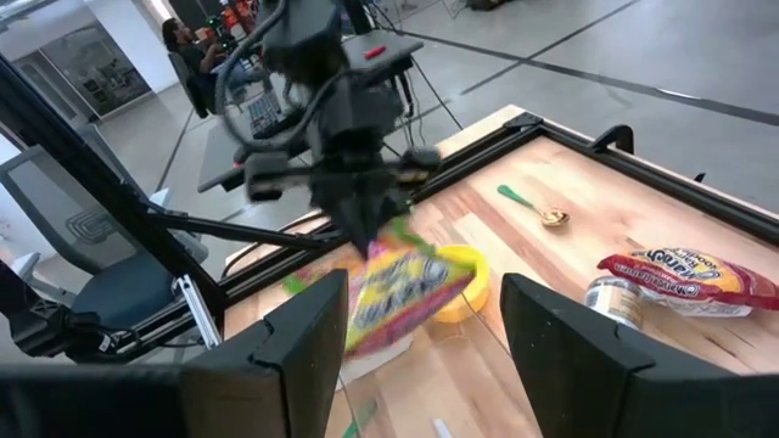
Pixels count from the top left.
Query: If this photo were rotated 90 degrees clockwise, would the small bottle @ (x=612, y=298) end up nearer the top or bottom?
[a] top
[b] bottom
Result: [b] bottom
Query: After a quarter turn to the left, which edge would the packet @ (x=688, y=280) be closer to, the top or bottom?
[a] bottom
[b] top
Result: [b] top
Query: If the gripper's lateral error is its position minus the small bottle @ (x=612, y=298)'s, with leftward positive in the camera view, is that error negative or positive?
[a] negative
[b] positive
Result: [b] positive
